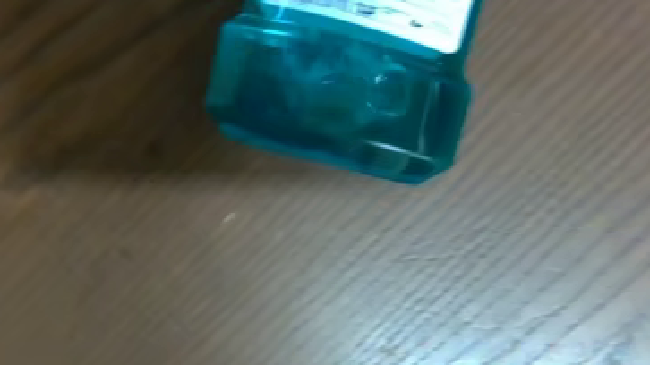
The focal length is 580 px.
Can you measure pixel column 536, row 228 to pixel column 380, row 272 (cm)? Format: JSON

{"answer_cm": 5.6}

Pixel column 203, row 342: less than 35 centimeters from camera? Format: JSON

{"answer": true}

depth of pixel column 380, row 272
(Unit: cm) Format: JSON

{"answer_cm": 20.2}

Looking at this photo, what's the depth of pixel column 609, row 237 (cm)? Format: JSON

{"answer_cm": 20.5}

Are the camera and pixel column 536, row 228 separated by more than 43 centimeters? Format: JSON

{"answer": false}

